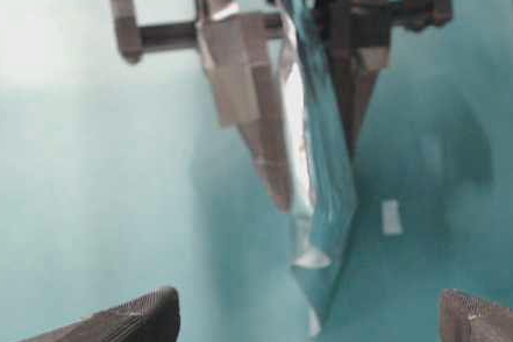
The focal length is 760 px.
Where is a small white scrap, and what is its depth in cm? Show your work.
Pixel: (392, 218)
Edge pixels: (389, 198), (393, 236)
Apparent size = sqrt((393 - 389)**2 + (236 - 198)**2) = 38 px
True size ~ 2.0 cm
Depth = focal length * true size / apparent size = 760 * 2.0 / 38 = 40.0 cm
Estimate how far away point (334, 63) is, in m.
0.32
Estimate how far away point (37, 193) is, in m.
0.39
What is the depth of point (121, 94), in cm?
41.0
